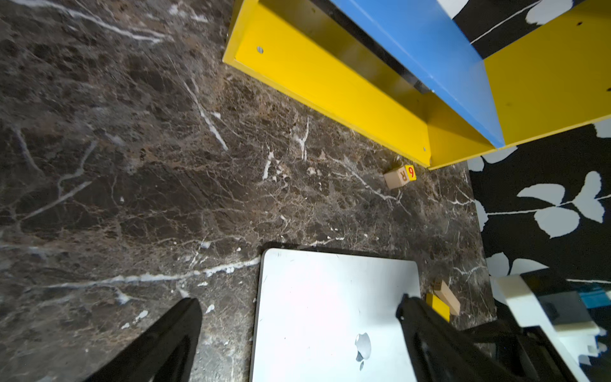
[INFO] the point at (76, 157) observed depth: 17.7 cm
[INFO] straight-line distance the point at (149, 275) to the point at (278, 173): 16.6 cm
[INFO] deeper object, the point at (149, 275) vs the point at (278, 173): The point at (278, 173)
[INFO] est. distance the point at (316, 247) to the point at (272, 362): 12.6 cm
